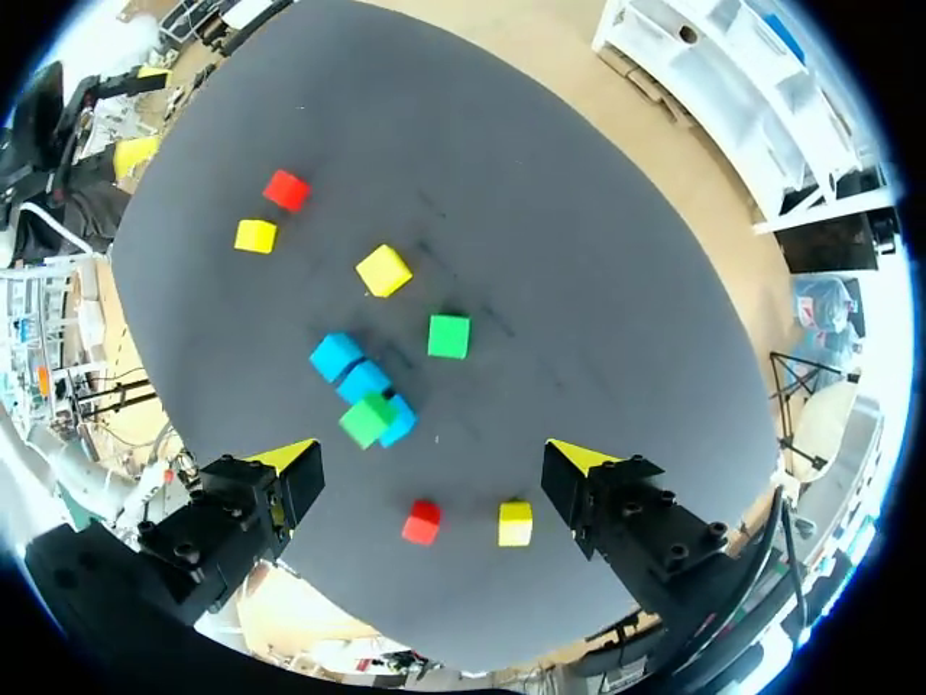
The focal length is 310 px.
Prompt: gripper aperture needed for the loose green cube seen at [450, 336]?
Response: Around 31 millimeters.

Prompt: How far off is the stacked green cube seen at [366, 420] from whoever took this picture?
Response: Around 220 millimeters.

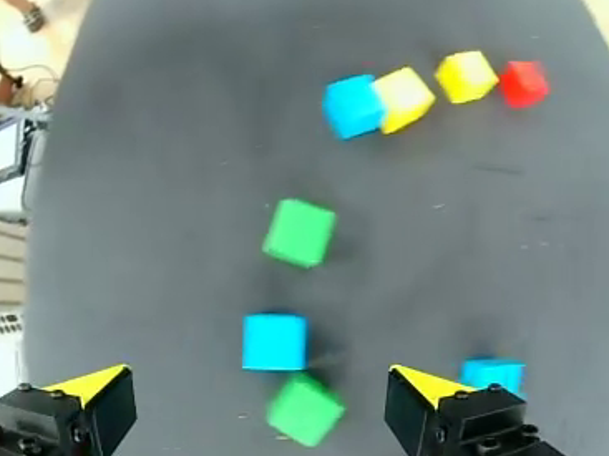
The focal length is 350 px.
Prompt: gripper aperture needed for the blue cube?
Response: Around 34 millimeters.

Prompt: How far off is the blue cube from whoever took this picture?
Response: Around 182 millimeters.

